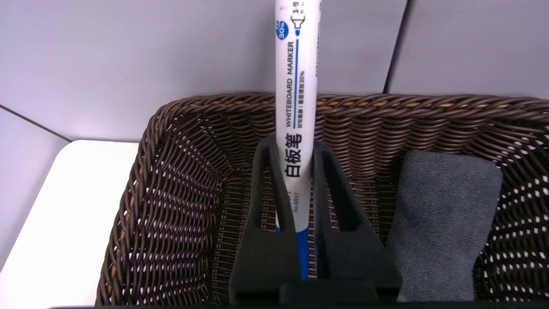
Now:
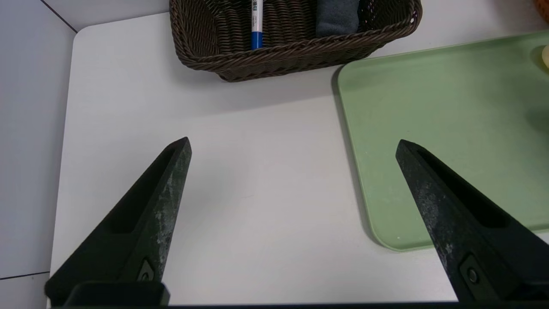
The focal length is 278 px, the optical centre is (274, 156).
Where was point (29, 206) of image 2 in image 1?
out of view
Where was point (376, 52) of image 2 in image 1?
out of view
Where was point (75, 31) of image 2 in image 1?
[68, 140]
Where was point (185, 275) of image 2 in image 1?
out of view
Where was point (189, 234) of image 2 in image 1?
out of view
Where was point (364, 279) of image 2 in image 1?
out of view
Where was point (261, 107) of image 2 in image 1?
out of view
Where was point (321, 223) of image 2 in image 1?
out of view
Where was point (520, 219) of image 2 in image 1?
out of view
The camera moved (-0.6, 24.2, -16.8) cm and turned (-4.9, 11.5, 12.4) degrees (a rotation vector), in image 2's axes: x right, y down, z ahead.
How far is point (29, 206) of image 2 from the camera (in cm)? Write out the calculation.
In image 1: out of view, so can't triangulate
Depth ~ 36.5 cm
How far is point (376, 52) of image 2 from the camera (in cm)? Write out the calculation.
In image 1: out of view, so can't triangulate
Depth ~ 42.2 cm
